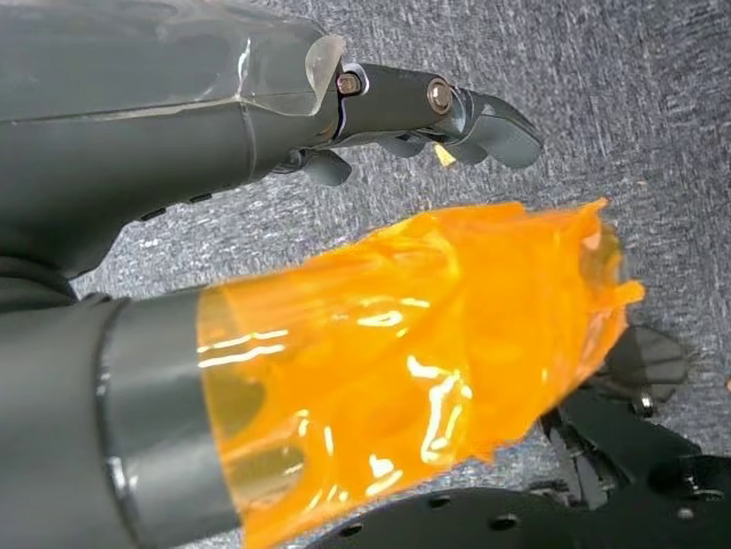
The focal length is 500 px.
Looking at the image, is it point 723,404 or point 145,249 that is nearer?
point 723,404

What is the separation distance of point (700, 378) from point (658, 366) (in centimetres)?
5.0

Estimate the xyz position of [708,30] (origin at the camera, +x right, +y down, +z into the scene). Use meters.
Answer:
(0.375, -0.267, 0.509)

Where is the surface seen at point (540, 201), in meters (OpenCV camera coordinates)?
(0.223, -0.092, 0.612)

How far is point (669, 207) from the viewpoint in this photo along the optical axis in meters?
0.542

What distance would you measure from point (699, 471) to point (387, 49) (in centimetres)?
62.3

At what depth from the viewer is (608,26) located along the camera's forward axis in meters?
0.557

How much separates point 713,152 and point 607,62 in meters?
0.159

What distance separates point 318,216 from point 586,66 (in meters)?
0.422

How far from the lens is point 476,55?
24.95 inches

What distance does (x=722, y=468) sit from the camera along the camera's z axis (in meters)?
0.238

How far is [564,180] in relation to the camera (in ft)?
1.957

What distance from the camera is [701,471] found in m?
0.247

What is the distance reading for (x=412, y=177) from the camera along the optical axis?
27.30 inches

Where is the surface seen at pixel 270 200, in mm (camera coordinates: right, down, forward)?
(-150, -117, 806)

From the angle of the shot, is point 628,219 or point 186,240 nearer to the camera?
point 628,219

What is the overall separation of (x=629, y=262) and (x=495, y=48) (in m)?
0.318

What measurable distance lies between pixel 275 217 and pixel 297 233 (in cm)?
4.7

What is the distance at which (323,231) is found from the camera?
0.769 m

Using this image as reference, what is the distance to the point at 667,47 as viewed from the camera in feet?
1.737

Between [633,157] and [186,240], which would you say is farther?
[186,240]
